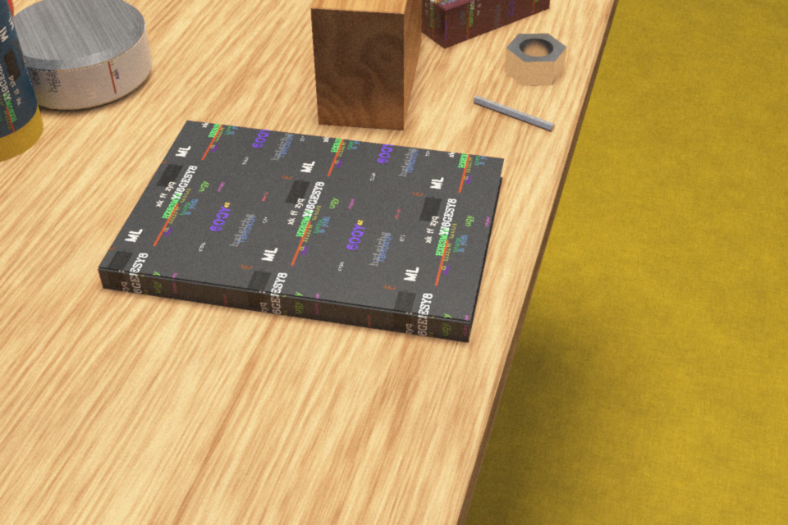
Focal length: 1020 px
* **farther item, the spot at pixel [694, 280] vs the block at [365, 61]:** spot at pixel [694, 280]
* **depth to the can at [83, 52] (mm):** 582
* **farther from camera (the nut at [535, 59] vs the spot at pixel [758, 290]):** spot at pixel [758, 290]
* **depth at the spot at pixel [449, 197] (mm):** 519
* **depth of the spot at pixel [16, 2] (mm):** 694
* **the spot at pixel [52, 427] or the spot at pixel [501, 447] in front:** spot at pixel [52, 427]
